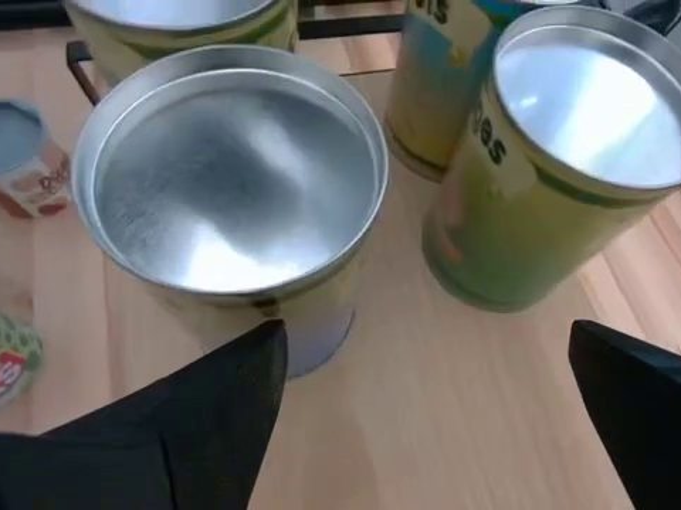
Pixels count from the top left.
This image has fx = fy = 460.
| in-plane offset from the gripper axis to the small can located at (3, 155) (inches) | left 11, then up 1 |
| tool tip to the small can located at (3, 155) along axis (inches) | 8 |
